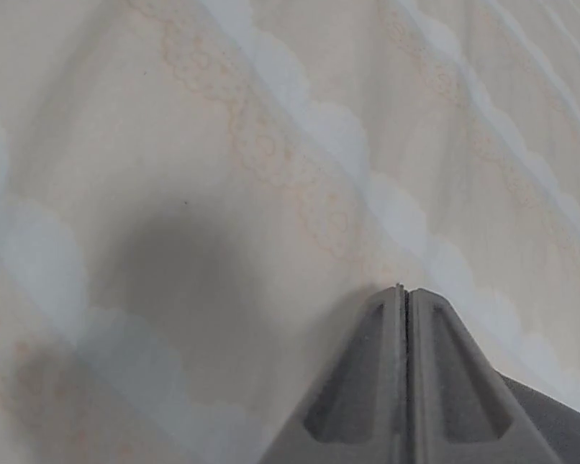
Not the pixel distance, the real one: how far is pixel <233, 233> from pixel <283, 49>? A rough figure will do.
The distance is about 6 cm.
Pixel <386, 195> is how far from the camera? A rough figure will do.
It's roughly 11 cm from the lens.
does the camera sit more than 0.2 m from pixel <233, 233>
no
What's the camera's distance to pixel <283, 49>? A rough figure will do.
The camera is 11 cm from pixel <283, 49>.
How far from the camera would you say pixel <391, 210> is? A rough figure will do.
11 cm, roughly.
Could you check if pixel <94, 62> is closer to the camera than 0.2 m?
yes
